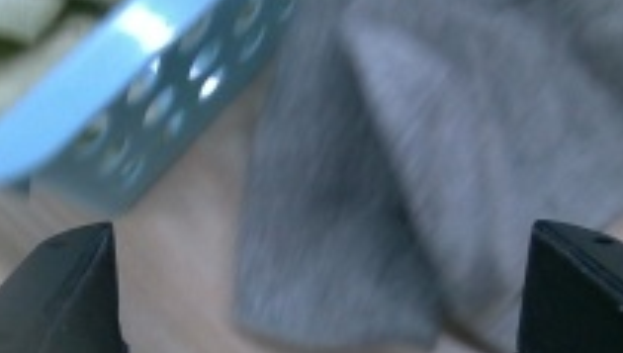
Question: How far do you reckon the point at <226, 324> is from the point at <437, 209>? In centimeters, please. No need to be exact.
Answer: 6 centimeters

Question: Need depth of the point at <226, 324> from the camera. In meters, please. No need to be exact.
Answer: 0.17 meters

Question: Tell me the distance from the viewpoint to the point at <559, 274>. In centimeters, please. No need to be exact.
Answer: 9 centimeters

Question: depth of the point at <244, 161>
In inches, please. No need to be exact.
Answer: 7 inches

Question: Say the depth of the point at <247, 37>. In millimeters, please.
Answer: 160 millimeters

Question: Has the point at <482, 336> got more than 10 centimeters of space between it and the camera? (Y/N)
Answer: Y

